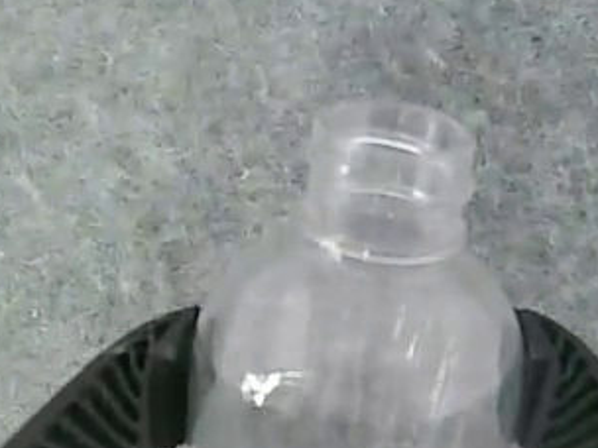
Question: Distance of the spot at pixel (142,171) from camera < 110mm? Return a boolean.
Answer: False

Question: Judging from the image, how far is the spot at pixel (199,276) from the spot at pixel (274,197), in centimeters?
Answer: 2.6cm.

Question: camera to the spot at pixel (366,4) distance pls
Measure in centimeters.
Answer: 22.0cm.

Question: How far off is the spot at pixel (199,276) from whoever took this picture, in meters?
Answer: 0.215m.

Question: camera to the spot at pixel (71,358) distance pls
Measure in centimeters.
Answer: 21.6cm.

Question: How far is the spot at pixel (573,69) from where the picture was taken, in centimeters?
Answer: 21.4cm.

